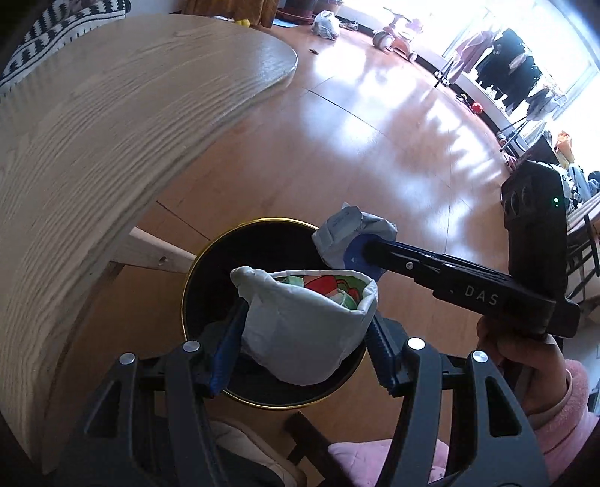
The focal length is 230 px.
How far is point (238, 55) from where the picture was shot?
12.6 cm

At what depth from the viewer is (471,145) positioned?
144.1 centimetres

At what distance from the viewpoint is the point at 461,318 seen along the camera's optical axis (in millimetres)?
693

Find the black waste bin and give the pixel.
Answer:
(210,262)

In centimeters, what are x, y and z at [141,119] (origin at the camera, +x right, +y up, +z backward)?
(-7.9, 6.2, -8.2)

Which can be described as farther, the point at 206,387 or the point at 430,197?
the point at 430,197

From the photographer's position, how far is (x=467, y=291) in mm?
109

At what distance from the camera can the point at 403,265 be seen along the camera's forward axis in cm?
15.2

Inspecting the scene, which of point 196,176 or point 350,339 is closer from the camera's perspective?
point 350,339

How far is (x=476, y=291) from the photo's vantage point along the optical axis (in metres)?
0.098

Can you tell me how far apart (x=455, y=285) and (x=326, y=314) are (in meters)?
0.099

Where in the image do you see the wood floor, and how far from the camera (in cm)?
[375,150], 87.3 cm

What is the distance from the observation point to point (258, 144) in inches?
27.13

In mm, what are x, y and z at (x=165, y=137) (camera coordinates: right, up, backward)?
(-61, 48, -83)

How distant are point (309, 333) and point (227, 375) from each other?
0.116 ft

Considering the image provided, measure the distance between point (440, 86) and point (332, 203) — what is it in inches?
105.92

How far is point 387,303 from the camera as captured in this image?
2.035 ft

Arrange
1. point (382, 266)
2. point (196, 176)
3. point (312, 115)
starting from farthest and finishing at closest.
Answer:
point (312, 115), point (196, 176), point (382, 266)

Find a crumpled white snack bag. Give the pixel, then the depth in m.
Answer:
(300, 330), 0.083 m

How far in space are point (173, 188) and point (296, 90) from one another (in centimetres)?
72.1

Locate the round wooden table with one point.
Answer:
(113, 124)
